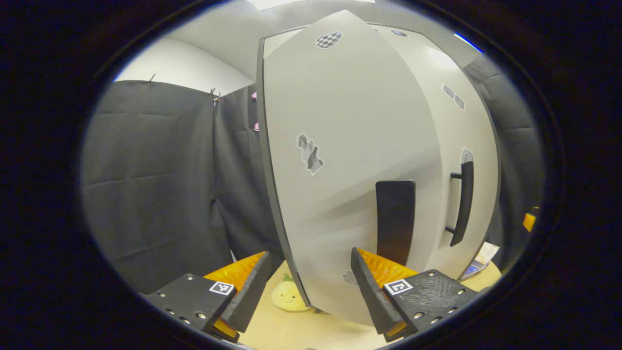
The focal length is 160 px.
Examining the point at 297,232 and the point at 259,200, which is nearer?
the point at 297,232

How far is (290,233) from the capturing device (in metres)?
0.29

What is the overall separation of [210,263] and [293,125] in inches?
39.31

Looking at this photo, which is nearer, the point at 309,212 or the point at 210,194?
the point at 309,212

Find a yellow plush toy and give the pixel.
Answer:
(287, 296)

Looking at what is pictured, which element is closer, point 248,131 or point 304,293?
point 304,293

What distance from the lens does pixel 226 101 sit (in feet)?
2.93

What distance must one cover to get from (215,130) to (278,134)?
3.045 feet

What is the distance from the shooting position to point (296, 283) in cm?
32.4

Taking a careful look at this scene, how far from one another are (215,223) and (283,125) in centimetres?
88.0

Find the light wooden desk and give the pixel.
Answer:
(291,330)

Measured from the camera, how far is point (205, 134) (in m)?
0.84

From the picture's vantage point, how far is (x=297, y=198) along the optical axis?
256mm

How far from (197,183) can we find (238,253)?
0.58m

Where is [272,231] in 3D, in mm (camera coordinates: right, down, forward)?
(-229, 375, 861)

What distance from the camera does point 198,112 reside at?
78.7 cm

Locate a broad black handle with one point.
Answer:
[395,214]

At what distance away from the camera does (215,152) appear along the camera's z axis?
34.71 inches

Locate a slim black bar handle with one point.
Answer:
(465,202)

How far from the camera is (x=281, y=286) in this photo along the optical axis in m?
0.48

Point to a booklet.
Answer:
(478, 260)

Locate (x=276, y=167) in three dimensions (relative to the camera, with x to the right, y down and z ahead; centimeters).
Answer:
(-6.2, -1.8, 27.6)
